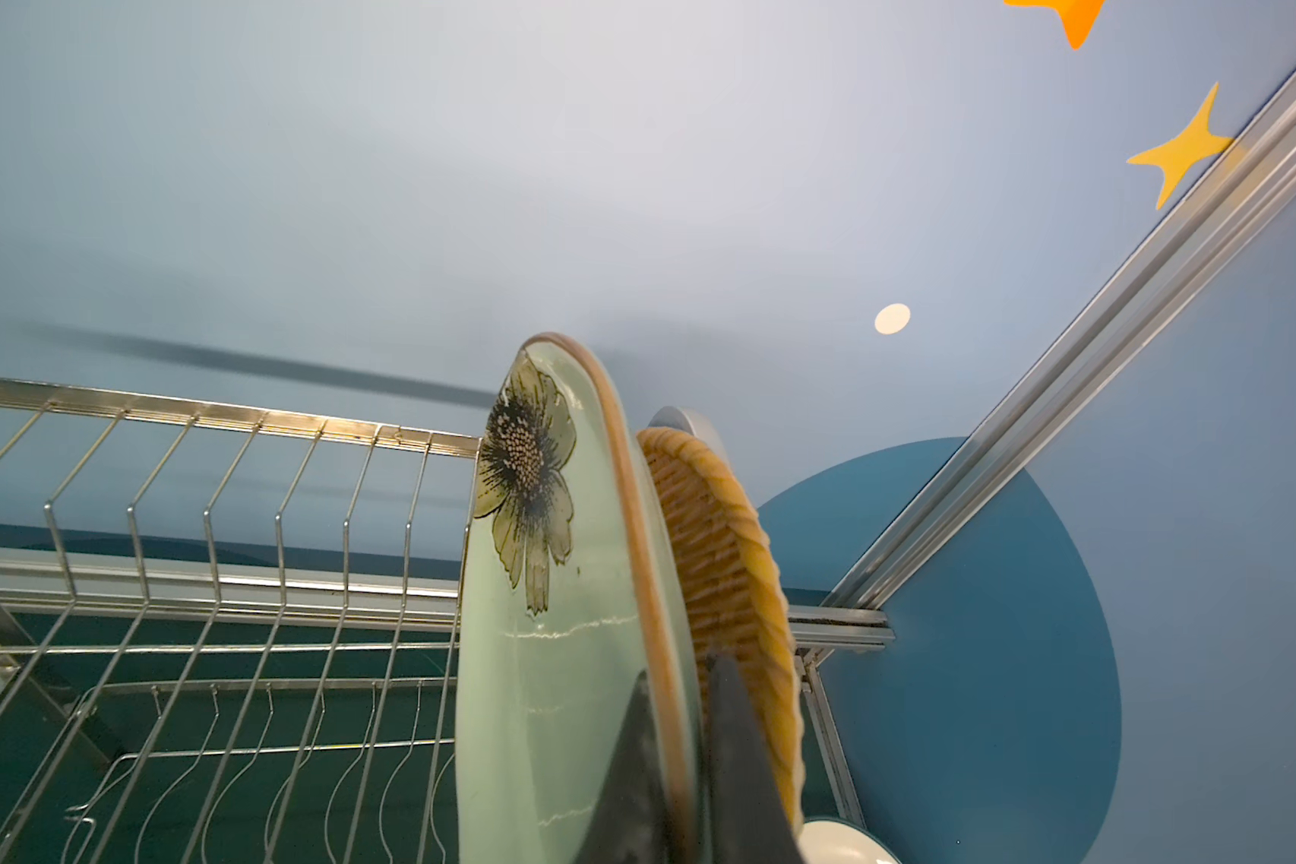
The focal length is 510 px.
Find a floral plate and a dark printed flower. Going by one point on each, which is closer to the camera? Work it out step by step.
Floral plate: pixel (573, 617), depth ~ 15.2 cm
Dark printed flower: pixel (528, 443), depth ~ 17.5 cm
Compare the depths: 15.2 < 17.5
Answer: floral plate
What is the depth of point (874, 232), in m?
0.33
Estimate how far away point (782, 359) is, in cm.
38.8
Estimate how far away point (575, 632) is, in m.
0.15
